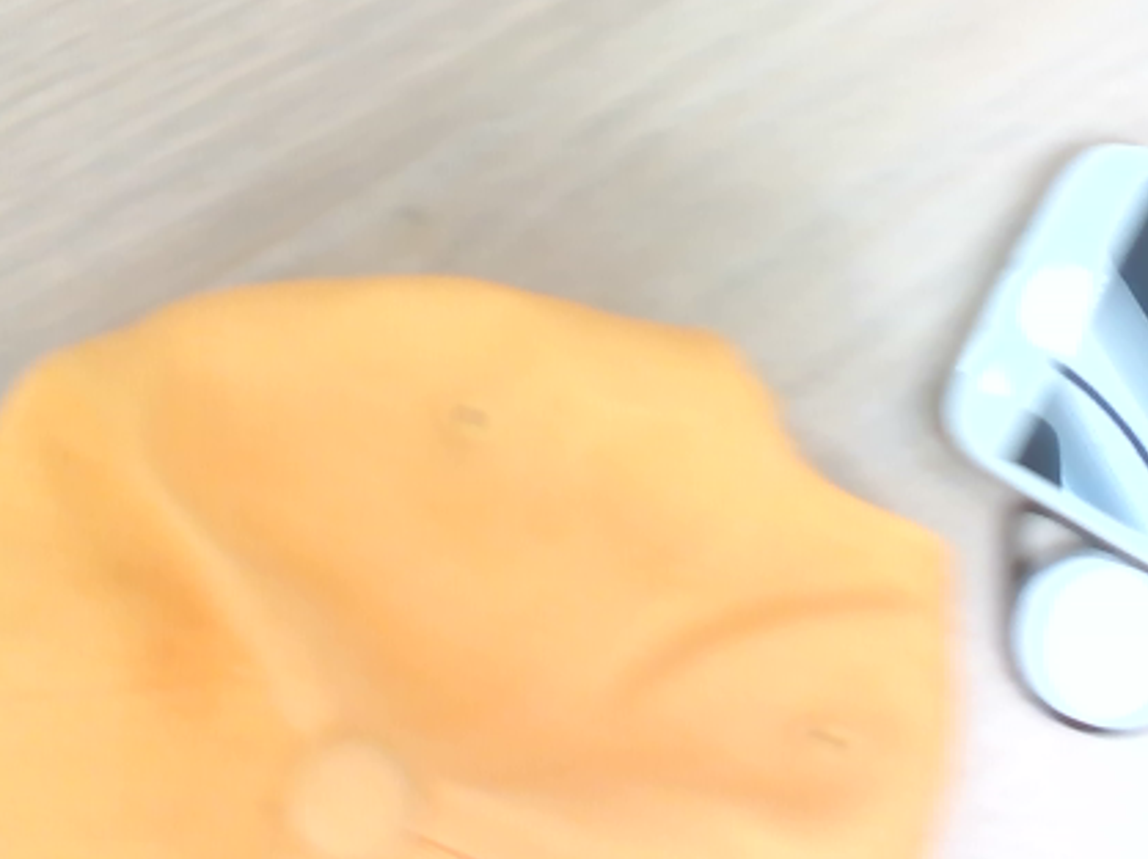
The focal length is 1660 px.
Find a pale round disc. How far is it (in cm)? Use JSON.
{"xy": [1108, 645], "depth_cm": 31.2}
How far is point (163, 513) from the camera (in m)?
0.265
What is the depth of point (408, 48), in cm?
32.7
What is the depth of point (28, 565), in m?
0.265
